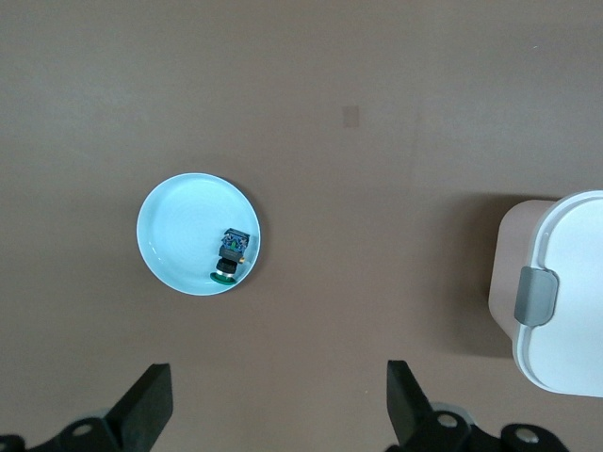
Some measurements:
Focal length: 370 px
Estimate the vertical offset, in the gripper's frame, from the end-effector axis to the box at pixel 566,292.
2.6 centimetres down.

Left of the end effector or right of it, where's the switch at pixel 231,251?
Left.

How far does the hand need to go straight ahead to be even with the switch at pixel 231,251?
36.2 centimetres.

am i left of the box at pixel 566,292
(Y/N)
Y.

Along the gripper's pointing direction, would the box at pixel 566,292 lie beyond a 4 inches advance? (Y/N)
Y.

